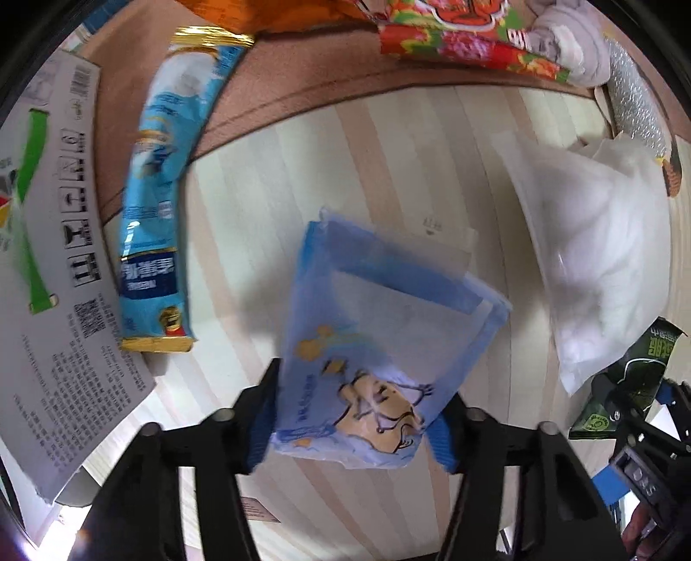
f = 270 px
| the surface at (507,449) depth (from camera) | 2.2in. |
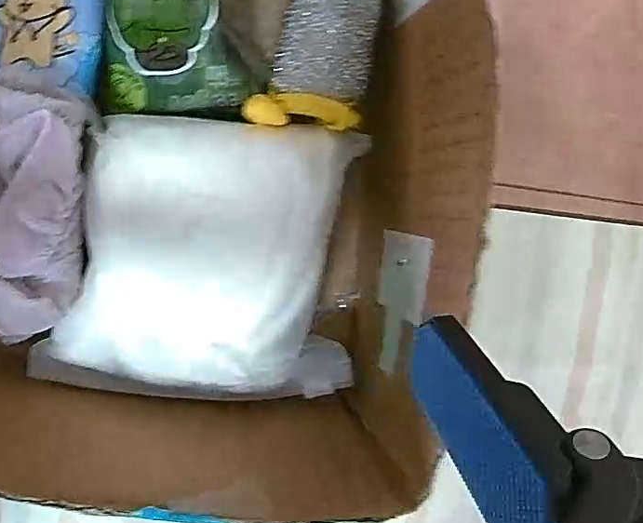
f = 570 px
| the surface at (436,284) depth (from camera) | 7.1in. |
